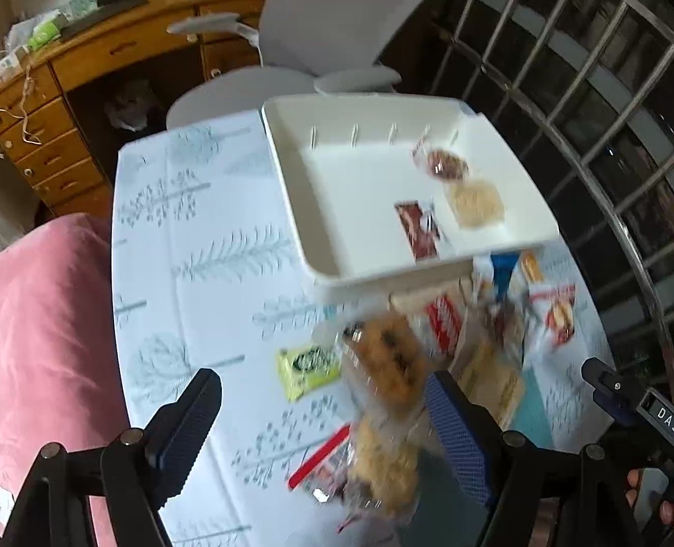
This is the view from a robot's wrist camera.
How much greater is the camera distance to the spot at [394, 163] than to the worktop at [199, 253]? Tell me briefly.
10.0 cm.
Looking at this photo, what's the depth of the white tray at [306, 212]? Tell me briefly.
36.4 cm, roughly.
What's the depth of the spot at [255, 49] in this frame? Tell me briefly.
Estimated at 83.8 cm.
I'm trying to figure out if the spot at [203, 350] or the spot at [80, 156] is closer to the camera. Which? Tell me briefly.
Should be the spot at [203, 350].
camera to the spot at [484, 269] distance pls
Tell me briefly.
Depth: 28.1 cm.
Give me the depth of the spot at [487, 278]. Tell me briefly.
It's about 28.4 cm away.
